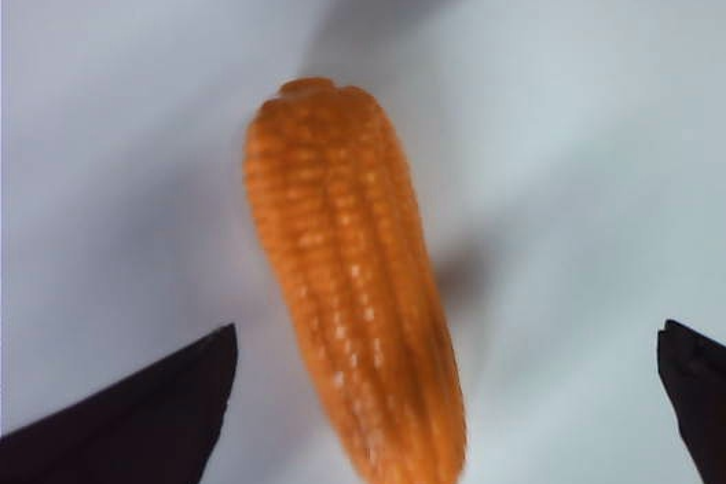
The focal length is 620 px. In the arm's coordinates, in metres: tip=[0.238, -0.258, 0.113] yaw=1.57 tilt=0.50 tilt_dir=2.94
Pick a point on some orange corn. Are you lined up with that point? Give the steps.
Orange corn: pixel (332, 195)
Where the gripper would land: (433, 333)
Offset right in the image ≈ -0.028 m
Offset up in the image ≈ 0.037 m
Image right, in the arm's axes = (cos(yaw), sin(yaw)) = (cos(1.57), sin(1.57)) = (0.001, 1.000)
Image up, in the arm's axes = (-sin(yaw), cos(yaw)) = (-1.000, 0.001)
Move = offset right * image right + offset up * image up = -0.028 * (0.001, 1.000) + 0.037 * (-1.000, 0.001) = (-0.037, -0.028) m
Target = tip + move = (0.238, -0.258) + (-0.037, -0.028) = (0.201, -0.286) m
Distance to move = sqrt((-0.037)^2 + (-0.028)^2) = 0.046 m
Lined up (within 0.02 m)? 0.046 >= 0.02, so no
